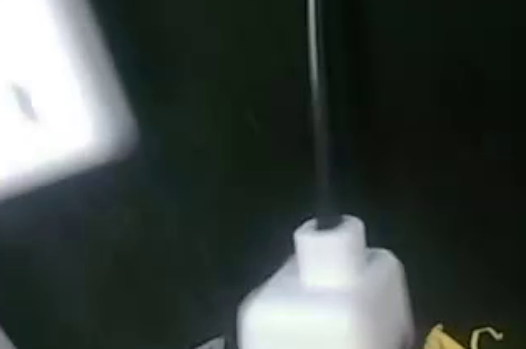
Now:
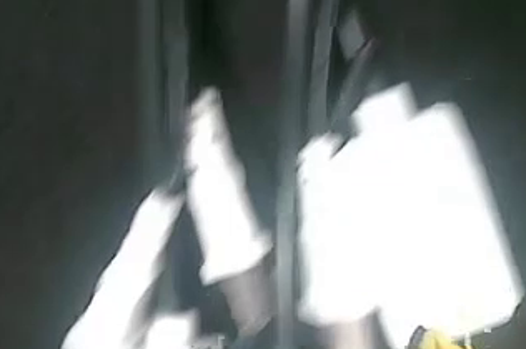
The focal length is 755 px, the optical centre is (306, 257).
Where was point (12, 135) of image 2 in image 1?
out of view
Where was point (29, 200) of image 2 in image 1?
out of view
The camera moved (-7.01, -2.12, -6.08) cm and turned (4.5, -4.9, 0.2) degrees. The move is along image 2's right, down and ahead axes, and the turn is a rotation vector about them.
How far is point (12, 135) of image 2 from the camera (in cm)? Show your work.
Same point in image 1: out of view, so can't triangulate
Depth ≈ 19.6 cm
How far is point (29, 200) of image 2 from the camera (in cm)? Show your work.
Same point in image 1: out of view, so can't triangulate
Depth ≈ 19.9 cm
